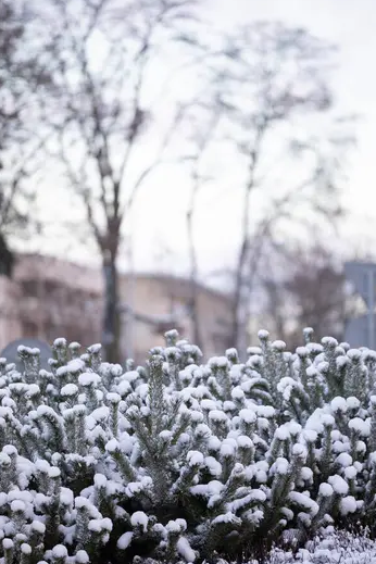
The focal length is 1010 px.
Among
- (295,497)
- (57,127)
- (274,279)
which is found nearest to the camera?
(295,497)

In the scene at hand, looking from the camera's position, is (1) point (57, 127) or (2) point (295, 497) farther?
(1) point (57, 127)

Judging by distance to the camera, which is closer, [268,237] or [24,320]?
[268,237]

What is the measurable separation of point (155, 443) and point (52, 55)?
20.3 m

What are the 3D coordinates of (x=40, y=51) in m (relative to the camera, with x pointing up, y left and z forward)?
(5.58, 3.57, 24.51)

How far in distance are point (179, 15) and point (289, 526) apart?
21679 mm

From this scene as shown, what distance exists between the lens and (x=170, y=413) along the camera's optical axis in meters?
6.03

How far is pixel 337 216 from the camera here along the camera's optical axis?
104ft

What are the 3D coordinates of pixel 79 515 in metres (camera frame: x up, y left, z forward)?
(-1.32, 0.61, 5.70)

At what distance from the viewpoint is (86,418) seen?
20.3 feet

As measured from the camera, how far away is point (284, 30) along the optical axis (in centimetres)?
3068

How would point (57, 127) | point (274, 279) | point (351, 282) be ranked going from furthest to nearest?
1. point (274, 279)
2. point (57, 127)
3. point (351, 282)

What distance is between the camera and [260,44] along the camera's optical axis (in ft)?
101

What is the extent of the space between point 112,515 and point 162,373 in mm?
883

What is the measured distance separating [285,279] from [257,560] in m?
45.4

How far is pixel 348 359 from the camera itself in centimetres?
703

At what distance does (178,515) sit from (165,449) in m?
0.53

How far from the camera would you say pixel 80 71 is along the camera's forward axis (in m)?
28.3

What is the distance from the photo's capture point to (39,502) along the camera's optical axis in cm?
567

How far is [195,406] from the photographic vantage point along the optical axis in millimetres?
6401

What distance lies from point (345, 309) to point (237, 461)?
149 ft

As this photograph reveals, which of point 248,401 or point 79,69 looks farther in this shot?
point 79,69

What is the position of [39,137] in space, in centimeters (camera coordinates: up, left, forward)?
(373, 383, 2609)
